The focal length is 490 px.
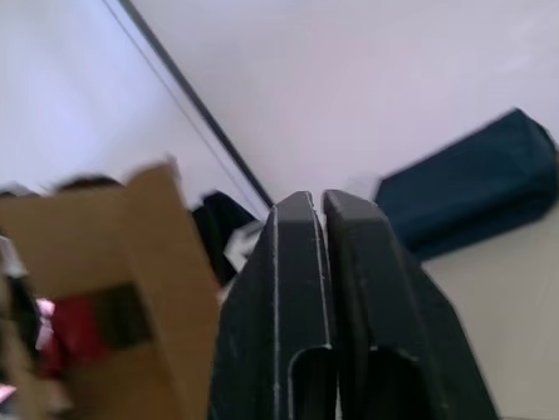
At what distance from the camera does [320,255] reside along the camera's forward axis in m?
0.07

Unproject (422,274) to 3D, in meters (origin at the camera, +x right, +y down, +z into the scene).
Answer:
(0.021, 0.009, 0.072)

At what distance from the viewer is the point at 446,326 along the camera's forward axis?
0.218 ft

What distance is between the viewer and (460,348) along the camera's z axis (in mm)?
65

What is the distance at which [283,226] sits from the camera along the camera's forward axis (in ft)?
0.26

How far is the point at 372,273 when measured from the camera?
67mm

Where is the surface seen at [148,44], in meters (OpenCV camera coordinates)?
(-0.287, -0.363, 1.063)

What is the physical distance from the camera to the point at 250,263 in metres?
0.08

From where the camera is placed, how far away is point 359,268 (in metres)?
0.07

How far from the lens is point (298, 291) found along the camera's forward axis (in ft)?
0.22

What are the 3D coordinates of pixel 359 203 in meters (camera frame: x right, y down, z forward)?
(0.014, -0.001, 0.085)

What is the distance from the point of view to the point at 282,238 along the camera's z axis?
7.7cm
